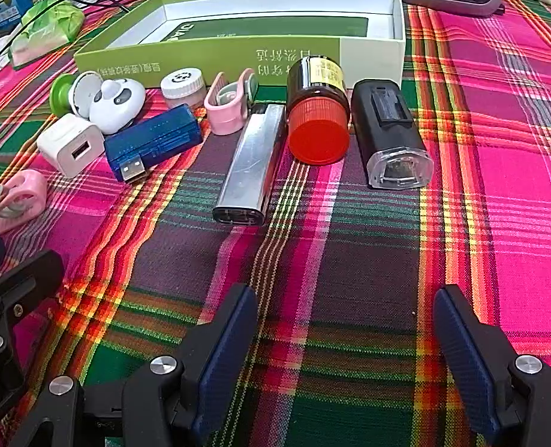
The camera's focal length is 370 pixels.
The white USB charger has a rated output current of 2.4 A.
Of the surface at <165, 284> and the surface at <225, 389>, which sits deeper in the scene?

The surface at <165, 284>.

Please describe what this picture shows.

Several small items, including a bottle, a lighter and a USB charger, lie on a colourful plaid cloth in front of an open box, with black gripper fingers in the foreground.

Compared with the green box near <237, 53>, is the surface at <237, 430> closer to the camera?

Yes.

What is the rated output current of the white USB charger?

2.4 A

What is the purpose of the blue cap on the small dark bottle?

The cap is red, not blue.

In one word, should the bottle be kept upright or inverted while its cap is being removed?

Upright

